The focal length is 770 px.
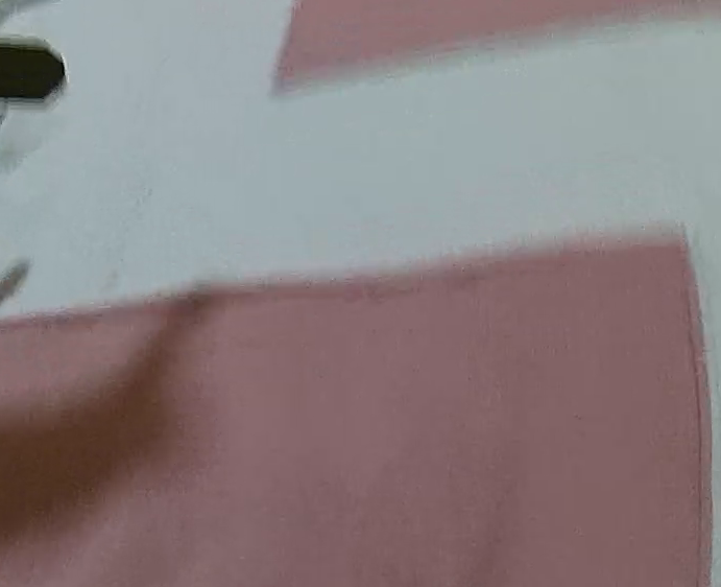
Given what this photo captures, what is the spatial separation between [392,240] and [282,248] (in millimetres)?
37

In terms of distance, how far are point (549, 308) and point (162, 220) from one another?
146mm

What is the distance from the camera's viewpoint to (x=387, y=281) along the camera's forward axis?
0.217 m

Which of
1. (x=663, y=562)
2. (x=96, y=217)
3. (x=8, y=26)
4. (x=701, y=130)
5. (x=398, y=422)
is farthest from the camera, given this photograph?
(x=8, y=26)

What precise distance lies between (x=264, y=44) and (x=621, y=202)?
185mm

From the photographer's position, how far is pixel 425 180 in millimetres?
239

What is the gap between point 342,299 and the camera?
0.219m

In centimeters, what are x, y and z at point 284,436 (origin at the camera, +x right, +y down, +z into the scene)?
(-1.9, 3.6, 19.6)

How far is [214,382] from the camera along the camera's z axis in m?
0.215

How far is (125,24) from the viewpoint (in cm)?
40.0

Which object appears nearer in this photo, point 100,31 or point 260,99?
point 260,99

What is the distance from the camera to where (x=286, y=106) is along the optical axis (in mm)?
293

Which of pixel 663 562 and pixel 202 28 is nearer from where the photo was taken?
pixel 663 562

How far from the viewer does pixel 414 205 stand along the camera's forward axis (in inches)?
9.21

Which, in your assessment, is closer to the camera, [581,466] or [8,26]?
[581,466]

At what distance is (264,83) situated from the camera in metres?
0.308

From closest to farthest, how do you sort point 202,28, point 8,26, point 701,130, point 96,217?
point 701,130 < point 96,217 < point 202,28 < point 8,26

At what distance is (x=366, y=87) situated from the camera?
0.925 ft

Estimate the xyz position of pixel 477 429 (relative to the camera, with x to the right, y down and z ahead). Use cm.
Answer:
(2.8, 3.0, 17.9)

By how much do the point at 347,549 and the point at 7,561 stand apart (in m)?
0.103

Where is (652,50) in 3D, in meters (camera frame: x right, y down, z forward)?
(0.102, -0.084, 0.244)

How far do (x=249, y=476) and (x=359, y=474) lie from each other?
0.097 ft

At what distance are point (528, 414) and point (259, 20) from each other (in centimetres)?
24.3
